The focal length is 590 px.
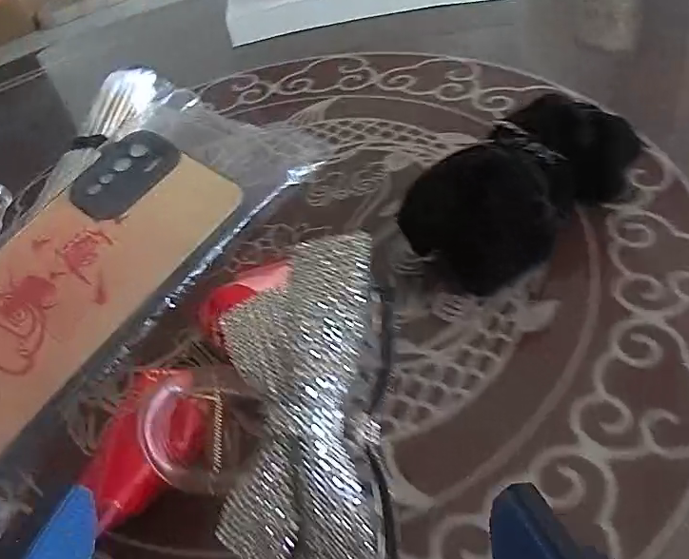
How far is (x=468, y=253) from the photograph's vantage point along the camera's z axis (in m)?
0.184

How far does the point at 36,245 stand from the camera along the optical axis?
0.709ft

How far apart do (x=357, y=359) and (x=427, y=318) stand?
0.228 ft

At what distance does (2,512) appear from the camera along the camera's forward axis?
16.5 cm

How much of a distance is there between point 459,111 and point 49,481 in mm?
236

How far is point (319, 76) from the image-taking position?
1.037 ft

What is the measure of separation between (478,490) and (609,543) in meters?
0.040

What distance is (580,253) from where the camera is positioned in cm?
20.1

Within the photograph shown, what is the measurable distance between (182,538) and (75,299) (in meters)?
0.101

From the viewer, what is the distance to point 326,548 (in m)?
0.120

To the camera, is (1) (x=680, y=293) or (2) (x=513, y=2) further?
(2) (x=513, y=2)

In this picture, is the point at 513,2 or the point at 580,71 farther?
the point at 513,2

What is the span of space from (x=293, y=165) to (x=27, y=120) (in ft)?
0.835

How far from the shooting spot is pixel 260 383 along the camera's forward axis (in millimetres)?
131

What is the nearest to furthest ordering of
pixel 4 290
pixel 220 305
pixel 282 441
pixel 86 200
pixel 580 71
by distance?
pixel 282 441 → pixel 220 305 → pixel 4 290 → pixel 86 200 → pixel 580 71

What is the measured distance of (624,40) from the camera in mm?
303

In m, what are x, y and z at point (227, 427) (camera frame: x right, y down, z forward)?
(-0.032, 0.041, 0.157)

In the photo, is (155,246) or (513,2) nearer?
(155,246)

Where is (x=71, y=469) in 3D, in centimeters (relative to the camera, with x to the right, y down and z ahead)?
(-9.0, 6.3, 17.3)

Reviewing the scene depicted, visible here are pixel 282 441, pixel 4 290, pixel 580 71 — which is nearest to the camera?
pixel 282 441

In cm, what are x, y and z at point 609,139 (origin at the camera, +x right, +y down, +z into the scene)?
(9.5, -5.1, 19.1)

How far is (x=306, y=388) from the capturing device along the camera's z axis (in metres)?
0.122

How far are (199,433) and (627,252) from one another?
0.521 feet
